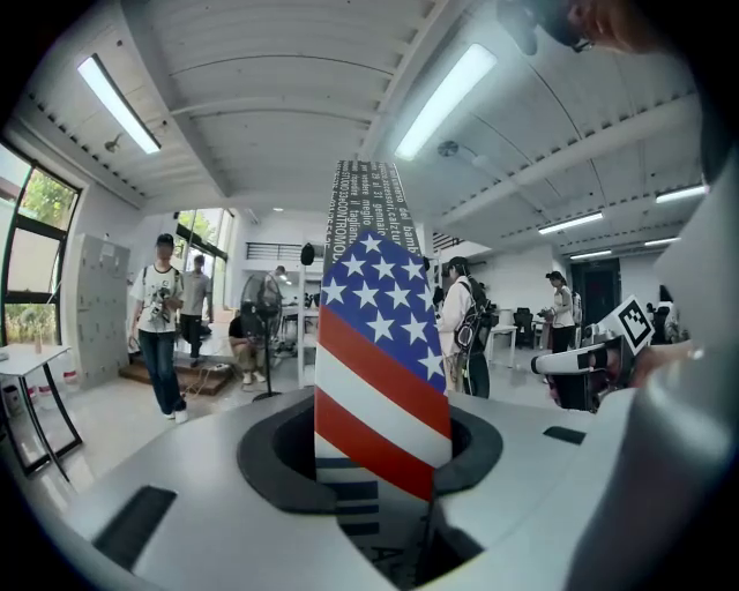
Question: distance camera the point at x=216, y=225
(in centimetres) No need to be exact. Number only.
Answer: 505

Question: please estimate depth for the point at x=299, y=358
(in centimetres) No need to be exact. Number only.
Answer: 192

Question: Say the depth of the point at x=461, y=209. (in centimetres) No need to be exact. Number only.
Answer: 270

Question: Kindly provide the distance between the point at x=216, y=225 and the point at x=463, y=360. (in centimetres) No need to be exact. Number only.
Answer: 818

